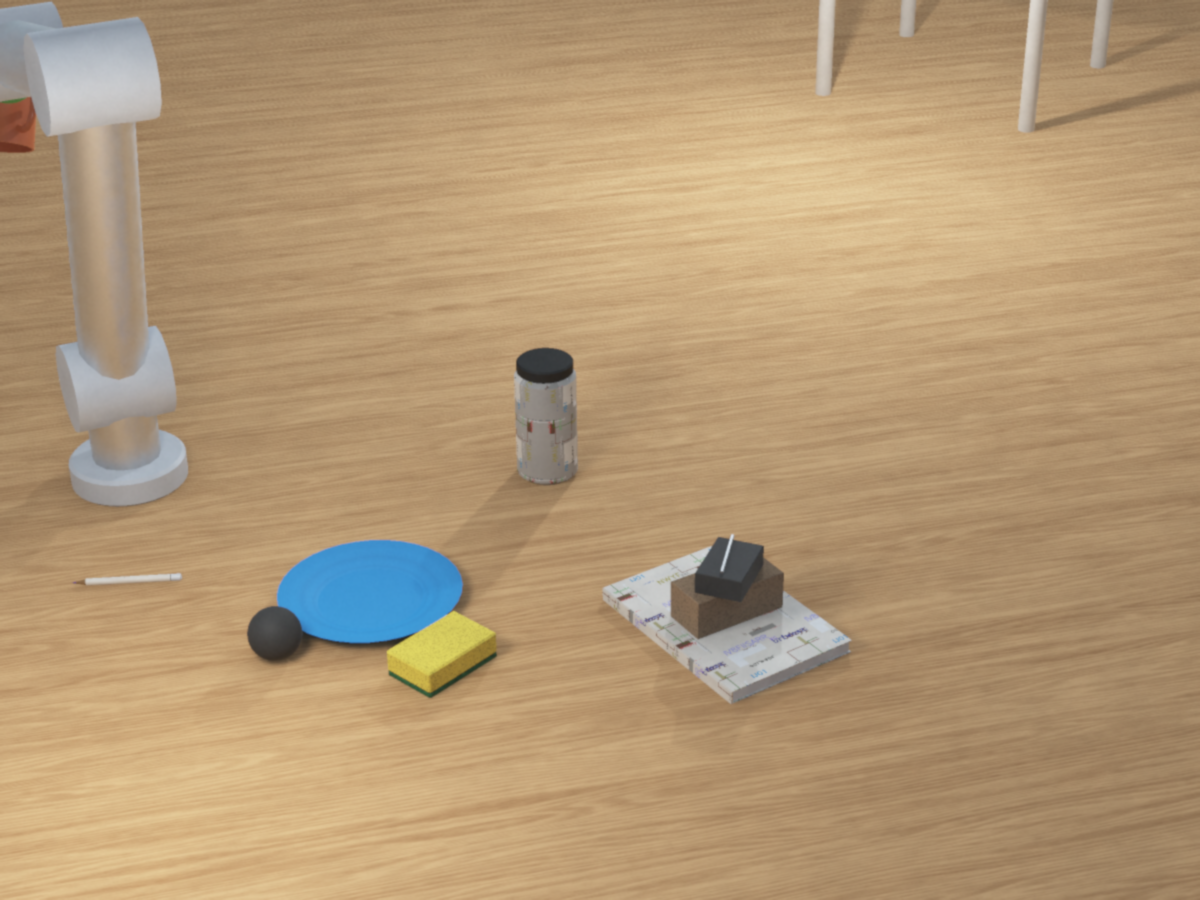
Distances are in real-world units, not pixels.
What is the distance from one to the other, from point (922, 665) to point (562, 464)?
1.735ft

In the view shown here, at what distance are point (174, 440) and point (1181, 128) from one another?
73.91 inches

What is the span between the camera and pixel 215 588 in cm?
219.0

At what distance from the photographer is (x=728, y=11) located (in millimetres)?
3990

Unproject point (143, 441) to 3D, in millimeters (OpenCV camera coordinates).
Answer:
(-537, -10, 2343)

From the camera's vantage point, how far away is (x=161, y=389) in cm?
230.6

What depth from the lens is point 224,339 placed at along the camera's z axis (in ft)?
8.943

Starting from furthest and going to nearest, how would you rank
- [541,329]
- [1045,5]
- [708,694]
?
[1045,5] > [541,329] > [708,694]

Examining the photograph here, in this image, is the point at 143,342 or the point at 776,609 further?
the point at 143,342

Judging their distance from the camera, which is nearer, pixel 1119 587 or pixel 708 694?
pixel 708 694

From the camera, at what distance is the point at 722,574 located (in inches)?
80.62

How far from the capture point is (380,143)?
11.054ft

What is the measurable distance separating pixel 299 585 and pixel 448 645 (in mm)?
225

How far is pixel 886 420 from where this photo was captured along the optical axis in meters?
2.507

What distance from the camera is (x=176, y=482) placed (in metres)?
2.368

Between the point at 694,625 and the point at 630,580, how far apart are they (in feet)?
0.417

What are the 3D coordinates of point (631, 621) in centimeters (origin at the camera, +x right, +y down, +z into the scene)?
(3.4, 18.3, 212.3)
